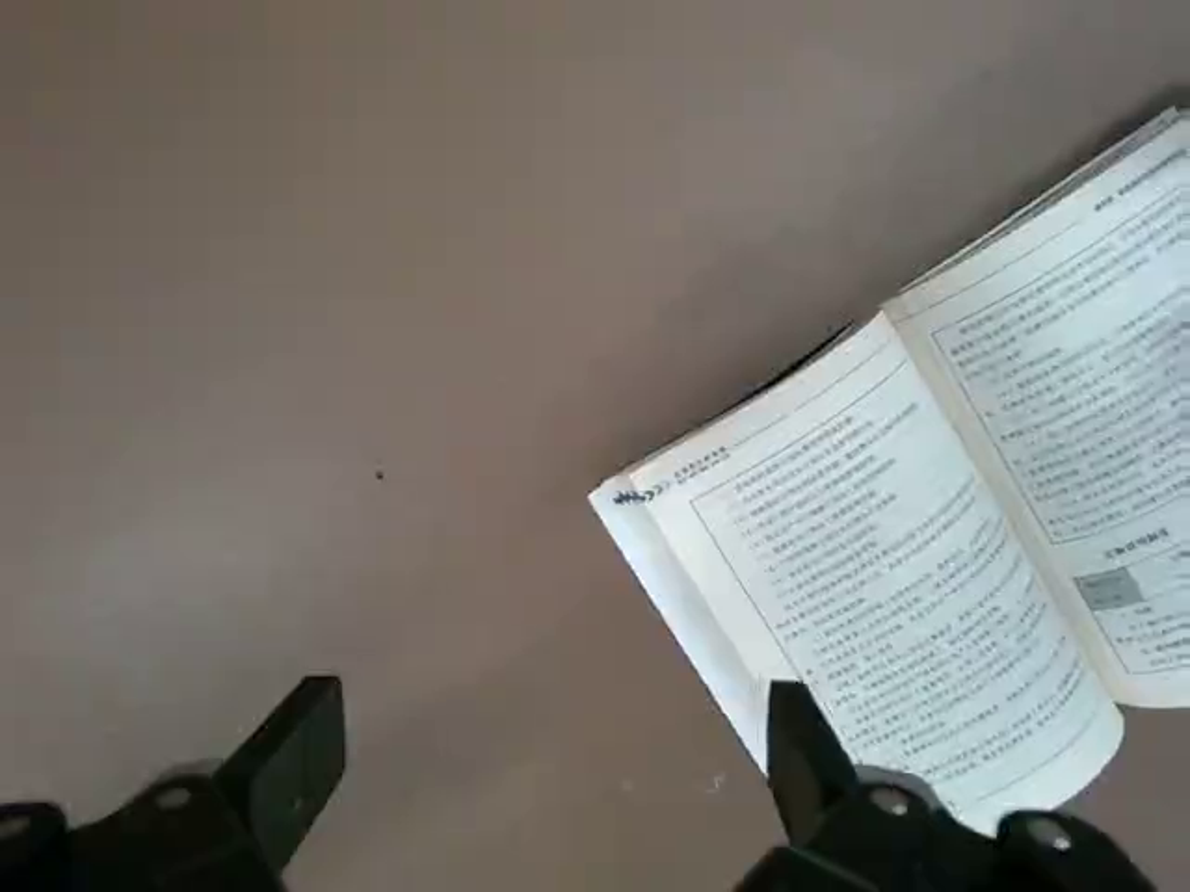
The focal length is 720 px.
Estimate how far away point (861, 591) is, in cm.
31.8
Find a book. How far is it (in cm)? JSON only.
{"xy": [936, 528], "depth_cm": 31.7}
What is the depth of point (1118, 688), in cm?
35.2
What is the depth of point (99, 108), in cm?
31.1
